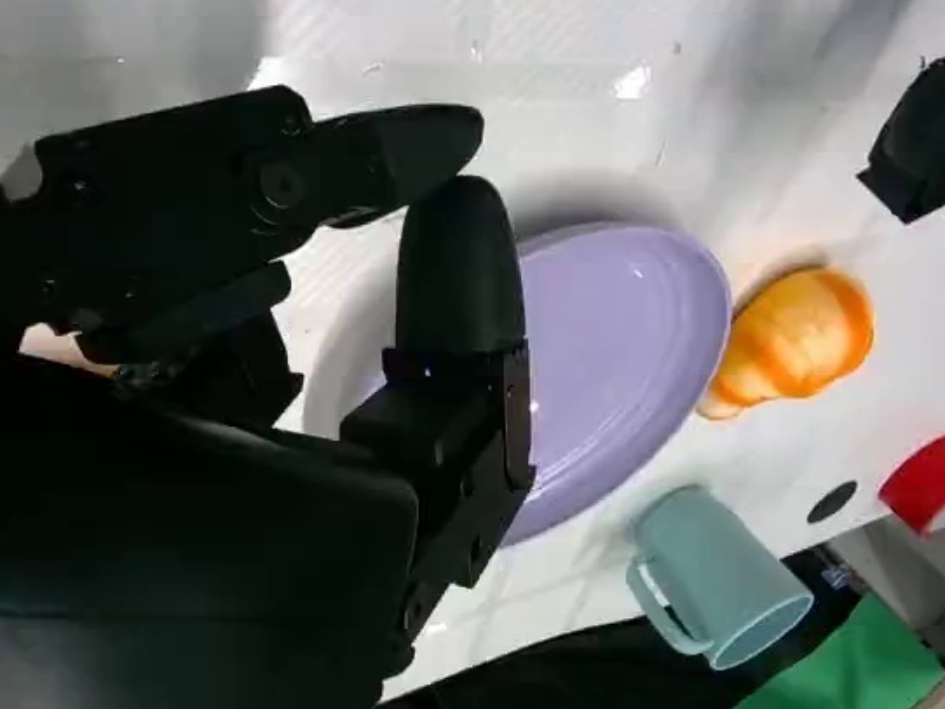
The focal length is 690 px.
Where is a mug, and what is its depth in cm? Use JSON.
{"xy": [719, 575], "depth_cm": 42.2}
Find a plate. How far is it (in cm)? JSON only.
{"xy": [621, 340], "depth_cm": 32.5}
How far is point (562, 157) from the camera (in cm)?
25.3
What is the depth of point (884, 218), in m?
0.370
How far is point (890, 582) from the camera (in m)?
2.067
